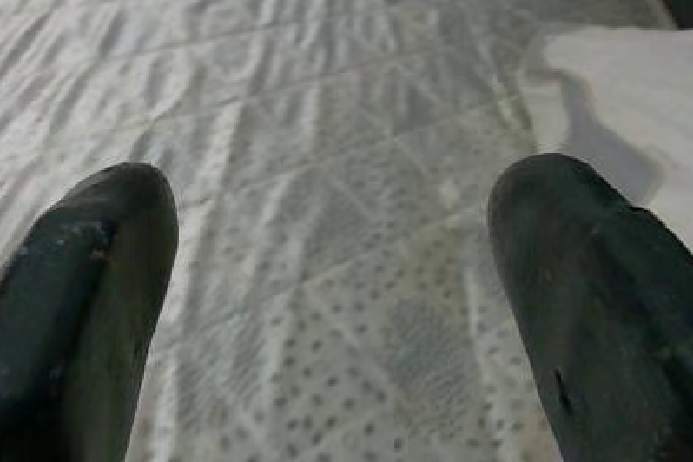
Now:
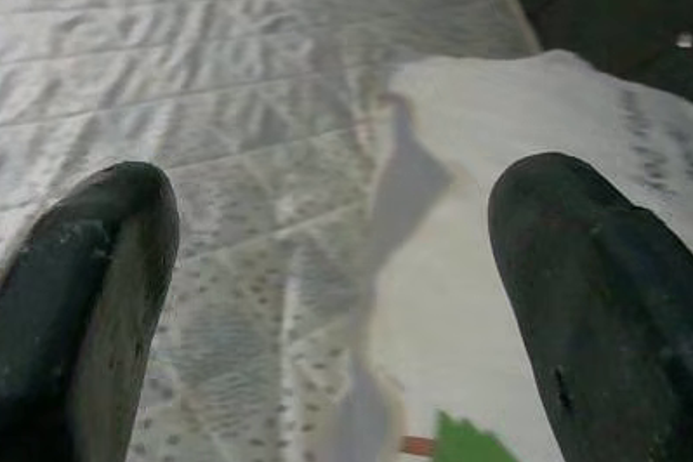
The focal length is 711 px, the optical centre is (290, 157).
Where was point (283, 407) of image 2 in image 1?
[489, 405]
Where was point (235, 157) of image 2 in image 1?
[390, 140]
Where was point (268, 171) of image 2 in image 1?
[424, 154]
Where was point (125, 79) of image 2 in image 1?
[267, 61]
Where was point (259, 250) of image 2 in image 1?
[434, 240]
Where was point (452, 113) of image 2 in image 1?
[633, 93]
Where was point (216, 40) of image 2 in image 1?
[344, 15]
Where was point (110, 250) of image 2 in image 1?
on the gripper
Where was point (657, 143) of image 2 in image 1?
out of view
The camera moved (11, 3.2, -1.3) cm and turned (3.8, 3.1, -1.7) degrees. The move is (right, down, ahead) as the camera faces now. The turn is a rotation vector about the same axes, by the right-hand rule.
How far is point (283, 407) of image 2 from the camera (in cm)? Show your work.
In image 1: (489, 405)
Lens distortion: small
Without the rotation = (489, 405) rotated by (-3.8, -3.1, 1.7) degrees = (444, 461)
Parallax in x = 444 - 283 = 161 px
Pixels from centre = 444 - 290 = 154 px
Depth = (focal length * move right - pixels from centre * move ahead) / parallax = (711 * 11 - 154 * (-1.3)) / 161 = (7821 - (-200.2)) / 161 = 8021.2 / 161 = 49.8 cm
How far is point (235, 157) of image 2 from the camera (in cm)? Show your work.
In image 1: (390, 140)
Lens distortion: small
Without the rotation = (390, 140) rotated by (-3.8, -3.1, 1.7) degrees = (351, 190)
Parallax in x = 351 - 235 = 116 px
Pixels from centre = 351 - 290 = 61 px
Depth = (focal length * move right - pixels from centre * move ahead) / parallax = (711 * 11 - 61 * (-1.3)) / 116 = (7821 - (-79.3)) / 116 = 7900.3 / 116 = 68.1 cm
